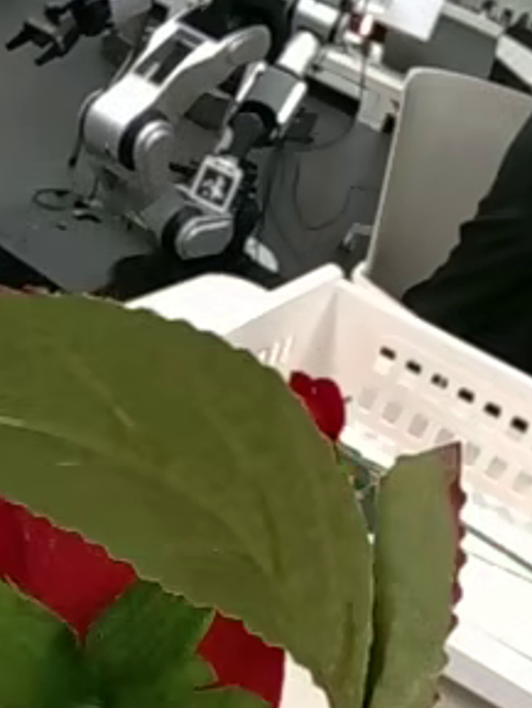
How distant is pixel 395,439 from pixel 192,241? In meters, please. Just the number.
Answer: 1.55
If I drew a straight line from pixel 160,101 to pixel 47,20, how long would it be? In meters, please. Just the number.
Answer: 0.29
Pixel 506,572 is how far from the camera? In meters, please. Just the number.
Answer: 0.71
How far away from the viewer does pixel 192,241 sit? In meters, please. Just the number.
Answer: 2.31
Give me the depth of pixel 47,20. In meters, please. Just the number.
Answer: 2.05
